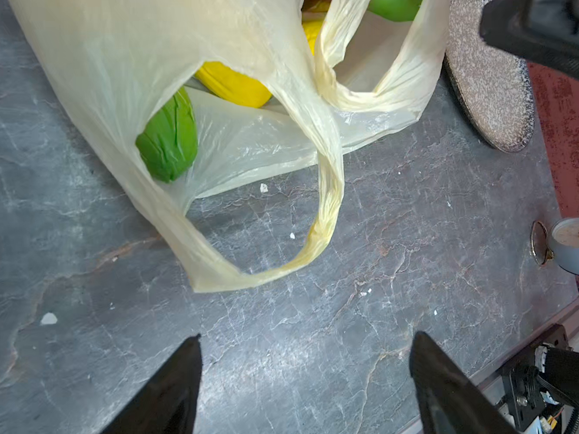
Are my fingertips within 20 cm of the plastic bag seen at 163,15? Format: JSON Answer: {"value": true}
